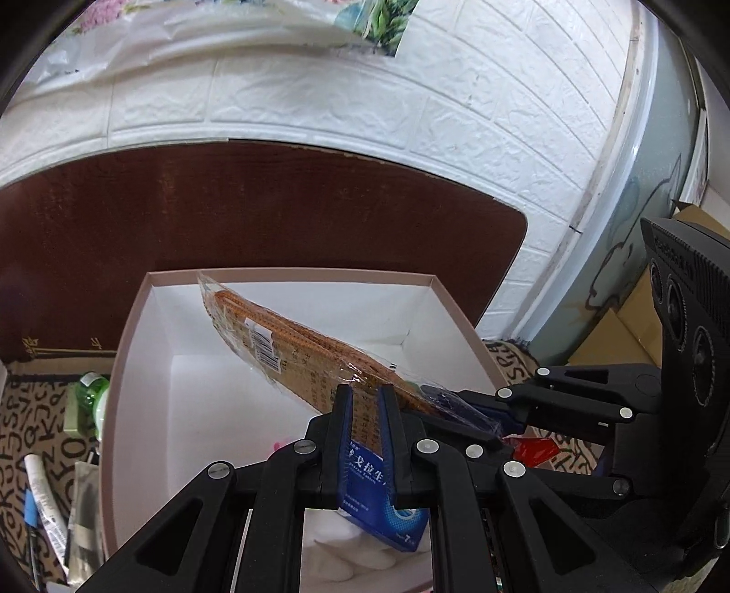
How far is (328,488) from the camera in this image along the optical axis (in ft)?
0.21

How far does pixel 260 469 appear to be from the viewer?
6.9 centimetres

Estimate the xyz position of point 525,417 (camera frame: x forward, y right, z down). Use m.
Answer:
(0.105, 0.071, 0.043)

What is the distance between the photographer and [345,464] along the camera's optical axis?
7.5cm

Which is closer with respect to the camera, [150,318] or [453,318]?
[150,318]

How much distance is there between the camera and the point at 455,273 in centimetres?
32.5

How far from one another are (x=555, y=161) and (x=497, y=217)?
0.581ft

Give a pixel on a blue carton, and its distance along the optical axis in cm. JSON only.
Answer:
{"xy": [378, 510], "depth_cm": 17.7}

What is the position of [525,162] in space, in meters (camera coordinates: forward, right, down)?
(0.291, 0.216, -0.214)

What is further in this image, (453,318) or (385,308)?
(385,308)

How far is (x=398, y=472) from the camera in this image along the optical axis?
0.230 feet

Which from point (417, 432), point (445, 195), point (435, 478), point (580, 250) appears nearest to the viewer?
point (435, 478)

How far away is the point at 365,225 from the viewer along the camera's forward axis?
0.809 feet

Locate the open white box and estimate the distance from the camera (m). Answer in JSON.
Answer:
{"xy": [136, 329], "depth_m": 0.161}

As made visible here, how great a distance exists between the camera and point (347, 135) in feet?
0.70

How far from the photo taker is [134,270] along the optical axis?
18.9 cm

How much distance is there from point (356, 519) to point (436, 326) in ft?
0.69

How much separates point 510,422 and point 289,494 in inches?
3.80

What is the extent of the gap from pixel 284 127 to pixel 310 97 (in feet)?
0.11
